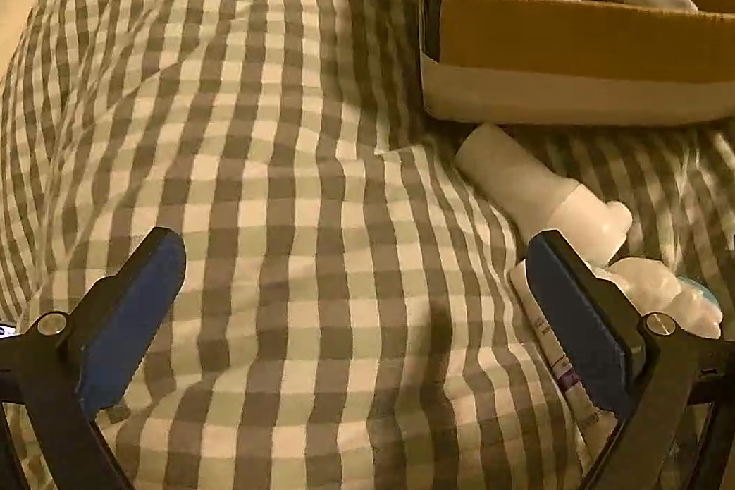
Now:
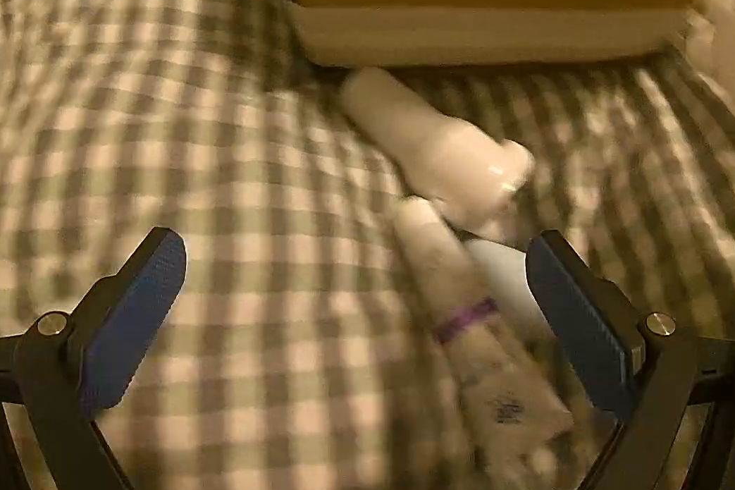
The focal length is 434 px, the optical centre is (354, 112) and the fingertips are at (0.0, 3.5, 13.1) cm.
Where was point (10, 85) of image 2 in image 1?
[109, 116]
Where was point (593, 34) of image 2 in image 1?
[686, 102]
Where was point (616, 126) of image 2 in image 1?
[696, 187]
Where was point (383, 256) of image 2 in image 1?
[512, 310]
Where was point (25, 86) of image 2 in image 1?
[136, 122]
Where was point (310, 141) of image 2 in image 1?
[444, 198]
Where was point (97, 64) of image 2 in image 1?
[220, 105]
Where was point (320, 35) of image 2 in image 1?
[450, 92]
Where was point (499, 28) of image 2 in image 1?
[613, 95]
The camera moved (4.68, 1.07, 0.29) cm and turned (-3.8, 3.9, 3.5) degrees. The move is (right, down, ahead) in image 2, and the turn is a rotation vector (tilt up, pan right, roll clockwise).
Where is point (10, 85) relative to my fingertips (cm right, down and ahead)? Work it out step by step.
Same point in image 1: (109, 116)
Lens distortion: too large to triangulate
Depth by eye ≈ 15.9 cm
Right of the camera ≈ -16.4 cm
Down from the camera ≈ -1.3 cm
Offset = (right, down, depth) - fingertips = (-16.4, -1.3, 15.9) - (0.0, 3.5, 13.1) = (-16.4, -4.8, 2.8) cm
Between the fingers? no
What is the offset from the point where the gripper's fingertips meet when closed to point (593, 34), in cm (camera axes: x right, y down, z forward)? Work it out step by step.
Same point in image 1: (686, 102)
Lens distortion: too large to triangulate
Depth by eye ≈ 19.3 cm
Right of the camera ≈ 12.1 cm
Down from the camera ≈ -4.0 cm
Offset = (right, down, depth) - fingertips = (12.1, -4.0, 19.3) - (0.0, 3.5, 13.1) = (12.1, -7.5, 6.2) cm
Between the fingers? no
